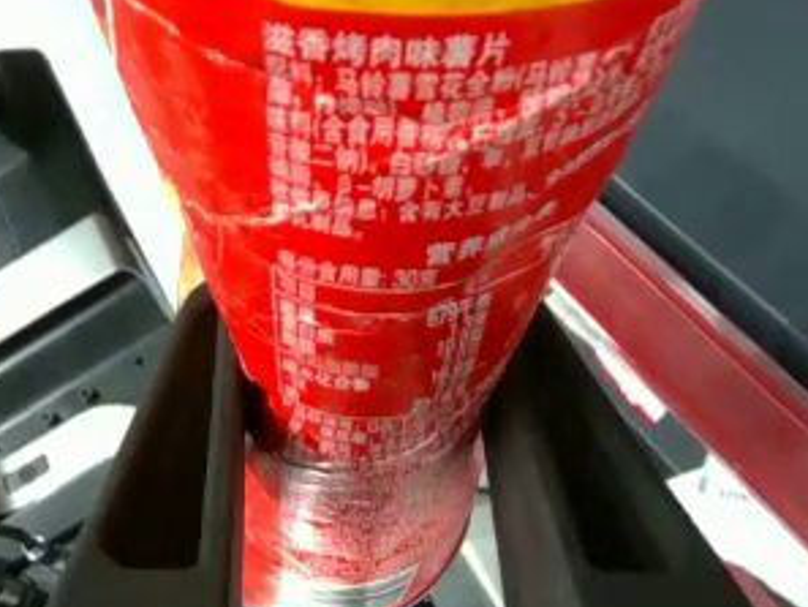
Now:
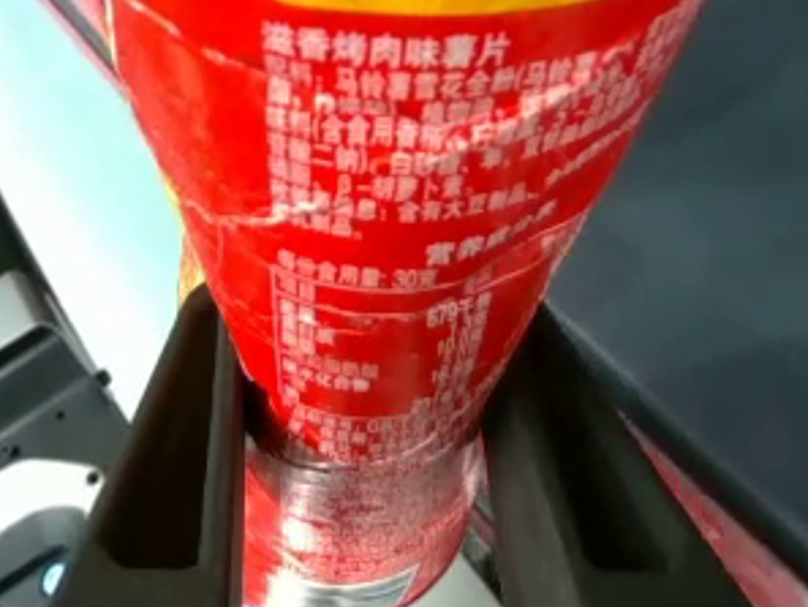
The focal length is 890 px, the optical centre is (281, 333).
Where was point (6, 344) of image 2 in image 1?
[87, 288]
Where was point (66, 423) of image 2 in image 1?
[145, 370]
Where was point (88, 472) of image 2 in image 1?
hidden
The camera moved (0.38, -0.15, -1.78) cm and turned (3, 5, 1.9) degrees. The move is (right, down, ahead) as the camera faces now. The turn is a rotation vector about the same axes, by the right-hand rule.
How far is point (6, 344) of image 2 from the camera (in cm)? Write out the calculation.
Match in image 1: (87, 288)
Lens distortion: small
Without the rotation = (87, 288) rotated by (-3, -5, -1.9) degrees = (3, 342)
Parallax in x = 3 − 6 = -3 px, too small to triangulate
Estimated depth ≈ 50.8 cm
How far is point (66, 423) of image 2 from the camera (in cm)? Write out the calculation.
Match in image 1: (145, 370)
Lens distortion: small
Without the rotation = (145, 370) rotated by (-3, -5, -1.9) degrees = (66, 424)
Parallax in y = 424 − 423 = 1 px, too small to triangulate
Estimated depth ≈ 50.7 cm
